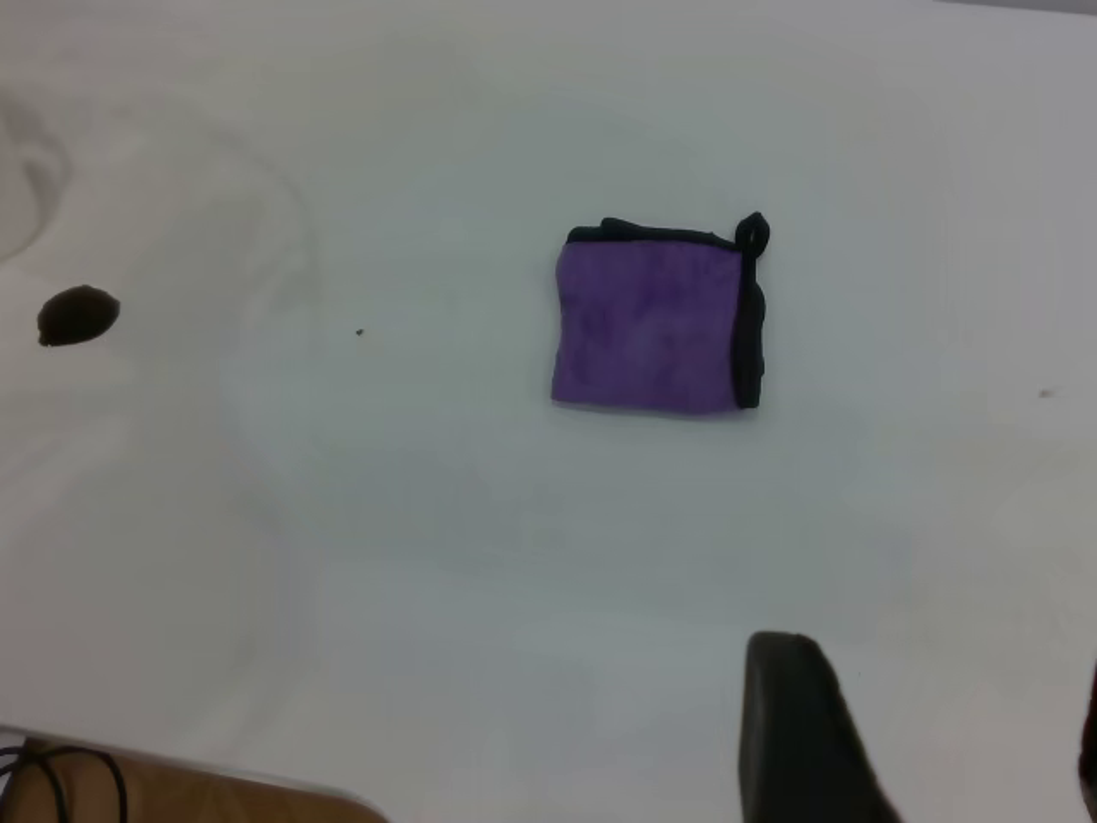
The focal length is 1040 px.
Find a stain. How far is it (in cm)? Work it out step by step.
Position in the image: (79, 312)
Opposite edges: (36, 321), (119, 308)
Size in pixels = sqrt((119 - 36)^2 + (321 - 308)^2) = 84 px
True size ≈ 4.7 cm
Distance = focal length * true size / size in pixels = 1040 * 4.7 / 84 = 58.2 cm
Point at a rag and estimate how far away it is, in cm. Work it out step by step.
Position in the image: (657, 323)
Opposite edges: (559, 307), (765, 315)
Size in pixels = sqrt((765 - 559)^2 + (315 - 307)^2) = 206 px
True size ≈ 11.3 cm
Distance = focal length * true size / size in pixels = 1040 * 11.3 / 206 = 57.0 cm
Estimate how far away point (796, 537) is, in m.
0.51
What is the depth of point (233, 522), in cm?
52.8
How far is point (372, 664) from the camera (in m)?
0.49
